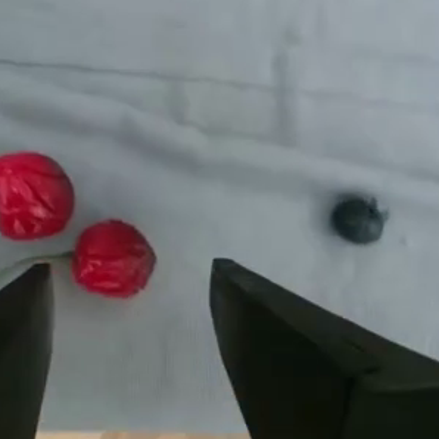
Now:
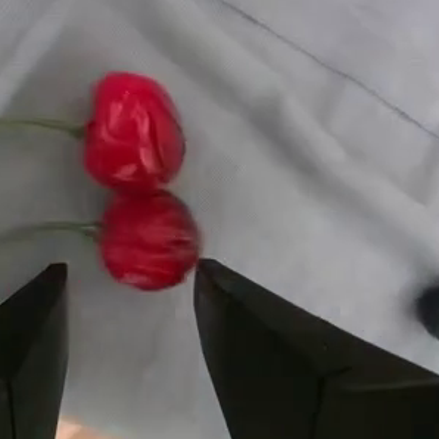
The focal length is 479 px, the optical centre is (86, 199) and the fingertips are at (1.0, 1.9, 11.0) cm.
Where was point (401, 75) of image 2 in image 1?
[223, 59]
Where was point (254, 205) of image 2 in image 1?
[154, 200]
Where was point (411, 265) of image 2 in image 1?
[310, 195]
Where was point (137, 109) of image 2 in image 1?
[16, 182]
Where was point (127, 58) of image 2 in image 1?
[4, 140]
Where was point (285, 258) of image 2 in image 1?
[200, 230]
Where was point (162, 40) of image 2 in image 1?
[25, 114]
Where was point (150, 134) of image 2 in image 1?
[35, 195]
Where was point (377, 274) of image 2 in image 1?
[284, 212]
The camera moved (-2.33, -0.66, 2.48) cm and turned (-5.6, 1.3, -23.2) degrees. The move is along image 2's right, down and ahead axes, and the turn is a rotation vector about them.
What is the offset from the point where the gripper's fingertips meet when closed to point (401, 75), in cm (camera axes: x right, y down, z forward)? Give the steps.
Same point in image 1: (223, 59)
Lens distortion: small
Corrected for the turn = (223, 59) rotated by (5.6, -1.3, 23.2) degrees = (269, 75)
Disparity in x = 269 - 401 = -132 px
Pixels from centre = 269 - 86 = 183 px
Depth = (focal length * move right - pixels from centre * move ahead) / disparity = (479 * (-2.33) - 183 * 2.48) / (-132) = (-1116.07 - 453.84) / (-132) = -1569.91 / (-132) = 11.9 cm
Right of the camera = (x - centre x) * depth / focal length = (401 - 86) * 11.9 / 479 = 7.8 cm
Down from the camera = (y - centre y) * depth / focal length = (75 - 199) * 11.9 / 479 = -3.1 cm
From the fingertips = (right, down, depth) - fingertips = (7.8, -3.1, 11.9) - (1.0, 1.9, 11.0) = (6.8, -5.0, 0.9) cm
Between the fingers? no
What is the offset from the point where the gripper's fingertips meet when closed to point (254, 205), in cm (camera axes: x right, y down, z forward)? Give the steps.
Same point in image 1: (154, 200)
Lens distortion: small
Corrected for the turn = (154, 200) rotated by (5.6, -1.3, 23.2) degrees = (147, 179)
Disparity in x = 147 - 254 = -107 px
Pixels from centre = 147 - 86 = 61 px
Depth = (focal length * move right - pixels from centre * move ahead) / disparity = (479 * (-2.33) - 61 * 2.48) / (-107) = (-1116.07 - 151.28) / (-107) = -1267.35 / (-107) = 11.8 cm
Right of the camera = (x - centre x) * depth / focal length = (254 - 86) * 11.8 / 479 = 4.1 cm
Down from the camera = (y - centre y) * depth / focal length = (205 - 199) * 11.8 / 479 = 0.1 cm
From the fingertips = (right, down, depth) - fingertips = (4.1, 0.1, 11.8) - (1.0, 1.9, 11.0) = (3.1, -1.8, 0.8) cm
Between the fingers? maybe
